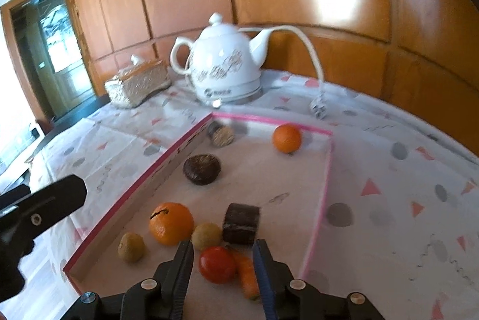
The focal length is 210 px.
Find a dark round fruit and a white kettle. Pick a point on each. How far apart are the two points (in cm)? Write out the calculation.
Dark round fruit: pixel (201, 169), depth: about 22.9 cm
White kettle: pixel (224, 64), depth: about 33.8 cm
Difference in the image plane: about 21.3 cm
Depth difference = 33.8 - 22.9 = 10.9 cm
Distance = sqrt(difference in the image plane^2 + depth difference^2) = sqrt(21.3^2 + 10.9^2) = 23.9 cm
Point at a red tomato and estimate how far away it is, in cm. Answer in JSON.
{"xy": [216, 262], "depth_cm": 14.4}
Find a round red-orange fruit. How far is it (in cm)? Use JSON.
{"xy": [287, 135], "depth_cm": 24.2}
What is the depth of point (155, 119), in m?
0.413
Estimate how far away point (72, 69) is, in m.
2.624
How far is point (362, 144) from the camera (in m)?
0.253
